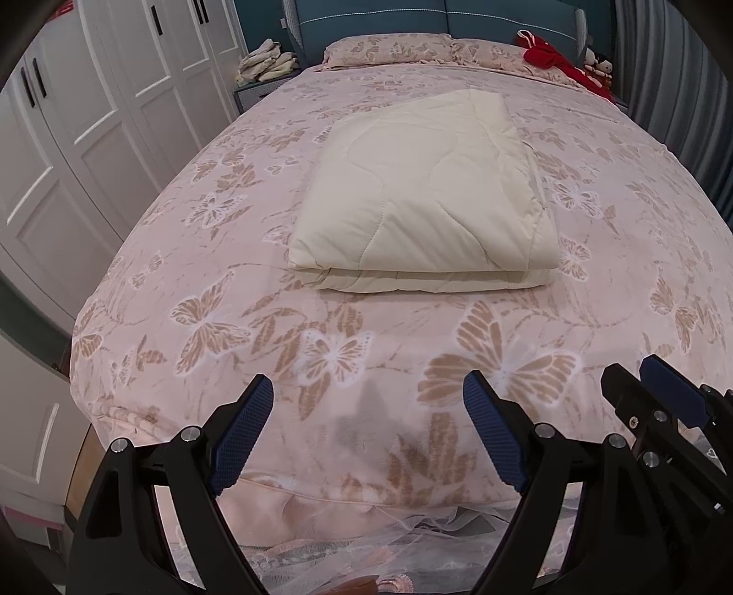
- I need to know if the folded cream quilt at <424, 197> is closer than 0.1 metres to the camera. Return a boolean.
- false
